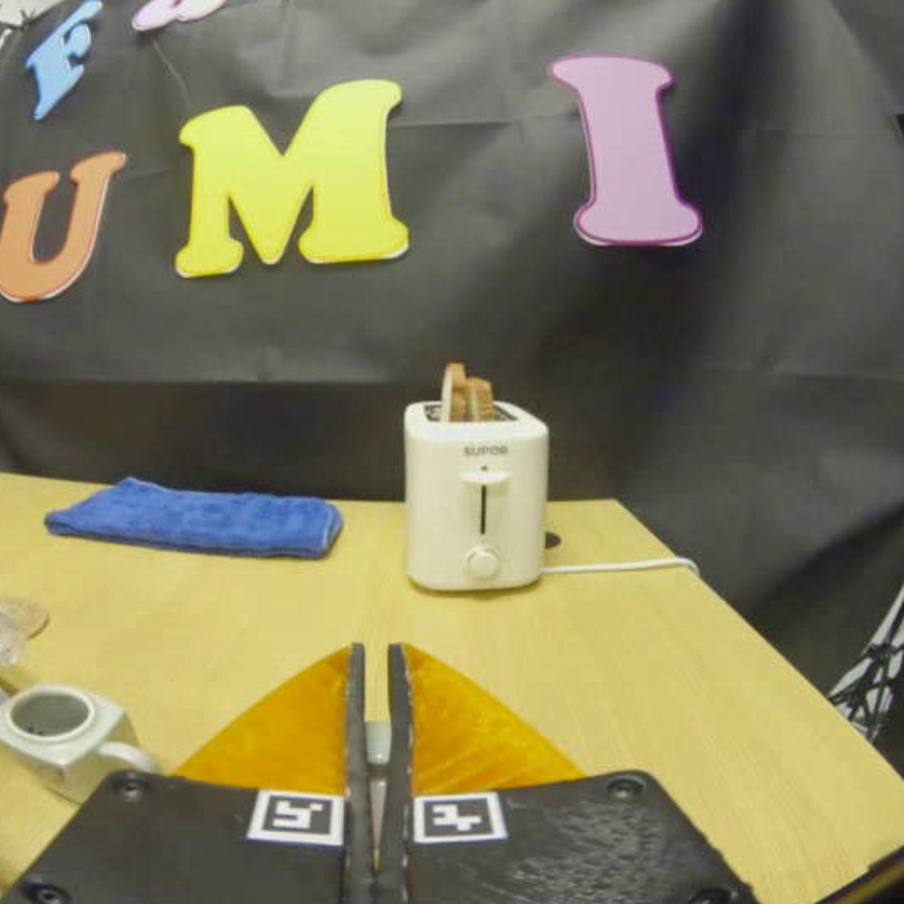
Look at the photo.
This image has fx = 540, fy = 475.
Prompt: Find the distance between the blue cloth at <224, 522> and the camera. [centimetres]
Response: ~56.8 centimetres

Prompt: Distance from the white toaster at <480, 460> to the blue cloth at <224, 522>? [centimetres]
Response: ~30.8 centimetres

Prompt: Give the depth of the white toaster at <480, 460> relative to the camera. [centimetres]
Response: ~42.2 centimetres

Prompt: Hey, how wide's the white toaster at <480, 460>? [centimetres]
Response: ~11.8 centimetres

